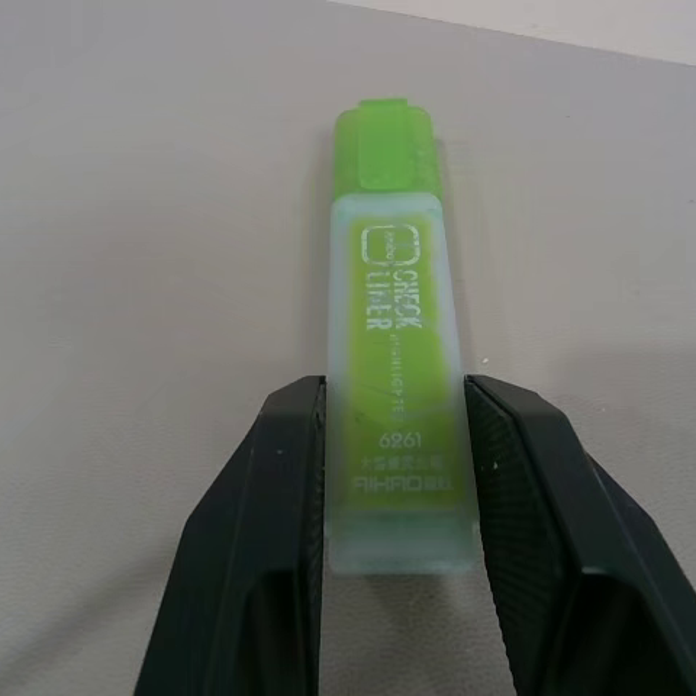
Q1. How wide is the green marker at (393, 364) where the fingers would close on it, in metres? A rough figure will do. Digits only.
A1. 0.02

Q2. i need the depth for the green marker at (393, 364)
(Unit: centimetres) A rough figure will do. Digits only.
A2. 10

